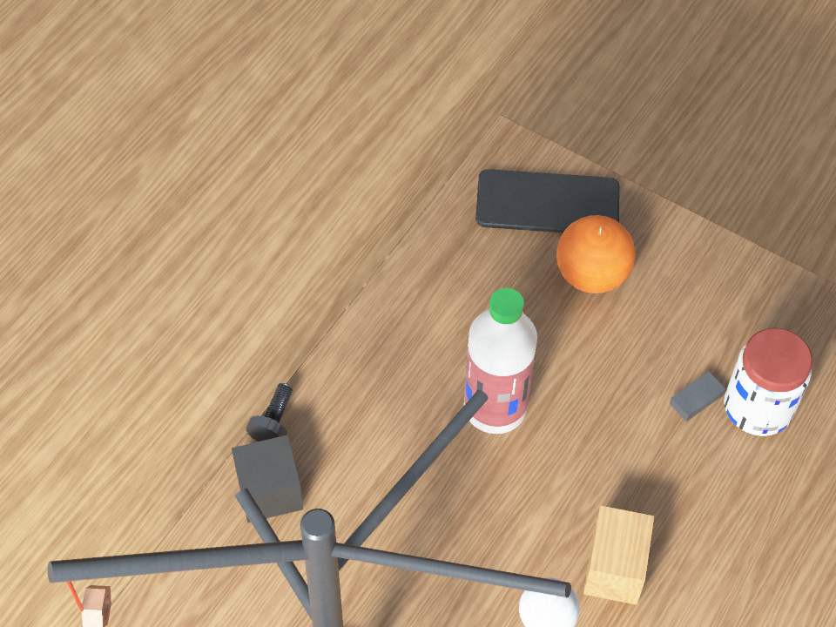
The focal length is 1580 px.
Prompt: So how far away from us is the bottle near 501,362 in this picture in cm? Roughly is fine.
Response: Looks like 143 centimeters.

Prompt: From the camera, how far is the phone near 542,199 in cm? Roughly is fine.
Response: Somewhere near 168 centimeters.

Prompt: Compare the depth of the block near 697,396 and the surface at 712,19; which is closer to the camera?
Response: The block near 697,396 is the nearer one.

